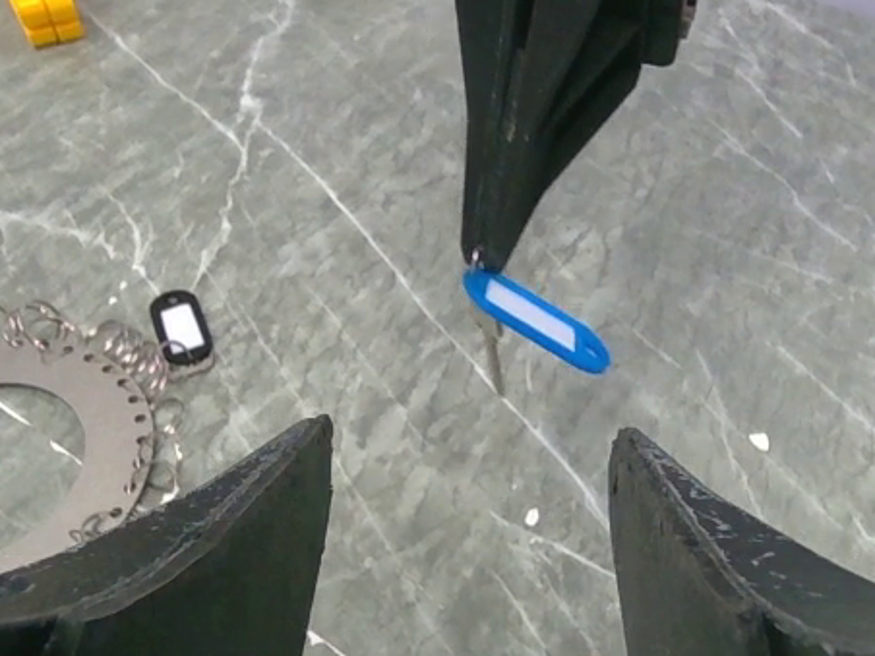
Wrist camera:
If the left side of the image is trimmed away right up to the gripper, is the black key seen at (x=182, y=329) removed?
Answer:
yes
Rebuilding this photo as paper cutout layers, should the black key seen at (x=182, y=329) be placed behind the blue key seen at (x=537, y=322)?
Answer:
yes
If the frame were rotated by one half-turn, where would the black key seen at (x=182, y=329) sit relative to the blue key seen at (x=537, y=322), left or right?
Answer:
right
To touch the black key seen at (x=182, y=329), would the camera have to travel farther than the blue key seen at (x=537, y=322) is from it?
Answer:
yes
